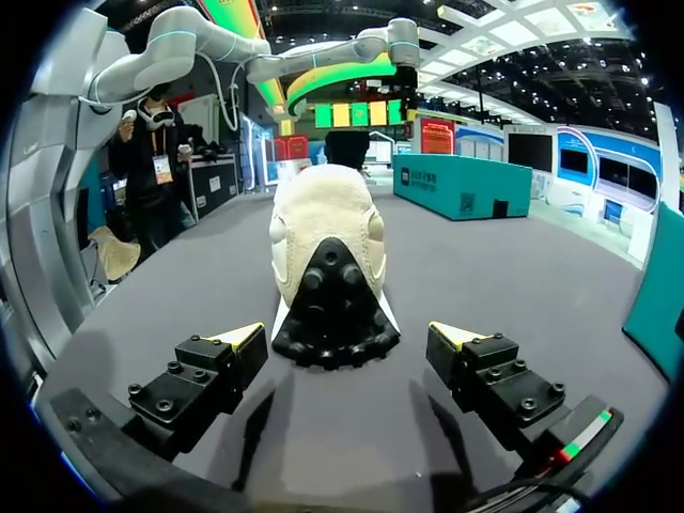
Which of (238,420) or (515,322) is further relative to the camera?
(515,322)

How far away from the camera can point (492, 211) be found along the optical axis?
1.498ft

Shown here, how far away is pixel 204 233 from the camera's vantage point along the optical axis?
420 mm

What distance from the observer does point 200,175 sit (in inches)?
69.16

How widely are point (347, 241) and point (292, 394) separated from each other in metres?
0.099

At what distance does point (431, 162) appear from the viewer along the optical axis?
0.500m

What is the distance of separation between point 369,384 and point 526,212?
63.5 cm

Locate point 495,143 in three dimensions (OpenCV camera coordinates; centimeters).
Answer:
(490.0, -336.3, 575.3)

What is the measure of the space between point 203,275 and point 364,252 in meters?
0.238

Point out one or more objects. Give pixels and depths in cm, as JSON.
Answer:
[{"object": "loose shoe", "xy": [327, 245], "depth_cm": 11.8}]

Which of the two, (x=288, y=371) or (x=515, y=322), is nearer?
(x=288, y=371)

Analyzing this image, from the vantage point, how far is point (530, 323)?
5.78 inches

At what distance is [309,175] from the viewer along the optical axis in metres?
0.129

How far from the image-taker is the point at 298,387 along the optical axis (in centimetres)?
11.9

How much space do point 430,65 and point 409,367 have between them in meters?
7.996

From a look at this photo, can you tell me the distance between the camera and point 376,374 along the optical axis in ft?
0.420

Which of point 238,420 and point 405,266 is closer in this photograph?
point 238,420

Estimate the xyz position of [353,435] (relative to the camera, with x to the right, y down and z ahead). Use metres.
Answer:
(0.003, 0.100, 0.088)
